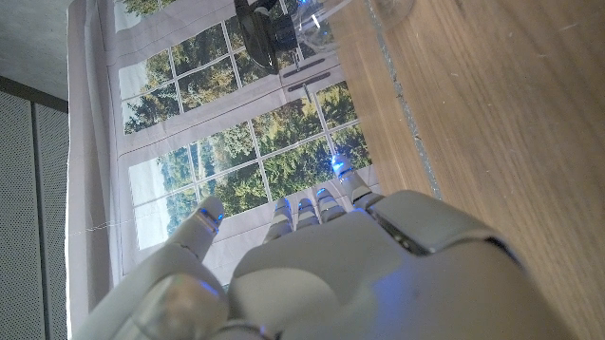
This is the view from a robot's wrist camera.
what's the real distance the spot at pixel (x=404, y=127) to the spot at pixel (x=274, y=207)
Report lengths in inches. 14.3 in
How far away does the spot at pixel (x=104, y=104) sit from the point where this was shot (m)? 0.691 m
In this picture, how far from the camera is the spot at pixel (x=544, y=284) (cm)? 16.4 cm
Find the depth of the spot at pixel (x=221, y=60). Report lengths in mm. 669 mm
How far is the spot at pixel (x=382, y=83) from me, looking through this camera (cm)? 36.0 cm
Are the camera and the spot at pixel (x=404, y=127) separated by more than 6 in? Yep
